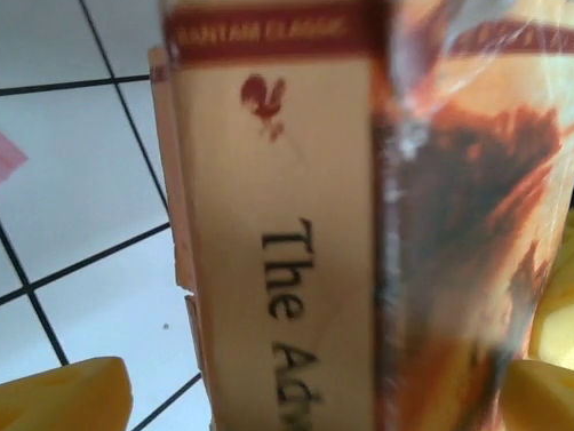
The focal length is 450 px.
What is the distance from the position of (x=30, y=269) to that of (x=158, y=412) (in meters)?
0.113

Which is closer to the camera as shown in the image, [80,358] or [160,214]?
[80,358]

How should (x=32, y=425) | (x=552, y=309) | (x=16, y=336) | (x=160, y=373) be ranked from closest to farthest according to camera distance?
1. (x=32, y=425)
2. (x=552, y=309)
3. (x=16, y=336)
4. (x=160, y=373)

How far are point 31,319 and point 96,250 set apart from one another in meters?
0.050

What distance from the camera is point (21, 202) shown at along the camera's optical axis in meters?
0.241

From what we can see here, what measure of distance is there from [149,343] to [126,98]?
0.159 metres

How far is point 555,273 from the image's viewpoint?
0.125 meters

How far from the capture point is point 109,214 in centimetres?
27.8

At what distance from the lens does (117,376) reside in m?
0.093

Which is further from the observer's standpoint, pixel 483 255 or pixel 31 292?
pixel 31 292

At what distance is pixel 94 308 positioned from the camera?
260mm

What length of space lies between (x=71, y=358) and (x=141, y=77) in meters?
0.186

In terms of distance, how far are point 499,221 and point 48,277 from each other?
23.6 cm

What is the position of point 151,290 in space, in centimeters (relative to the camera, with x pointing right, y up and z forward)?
(-8.5, -4.8, 29.0)

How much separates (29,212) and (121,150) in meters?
0.071

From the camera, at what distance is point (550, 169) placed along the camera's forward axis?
0.089 m

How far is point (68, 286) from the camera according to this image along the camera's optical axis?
251mm

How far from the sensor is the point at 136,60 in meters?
0.316

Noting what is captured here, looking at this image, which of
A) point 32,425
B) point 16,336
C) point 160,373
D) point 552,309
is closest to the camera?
point 32,425

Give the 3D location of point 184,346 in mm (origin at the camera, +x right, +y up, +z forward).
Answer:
(-67, -86, 300)

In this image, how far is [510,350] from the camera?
98mm

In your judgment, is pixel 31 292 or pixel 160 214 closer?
pixel 31 292

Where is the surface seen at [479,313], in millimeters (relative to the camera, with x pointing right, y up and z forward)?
(35, -18, 81)
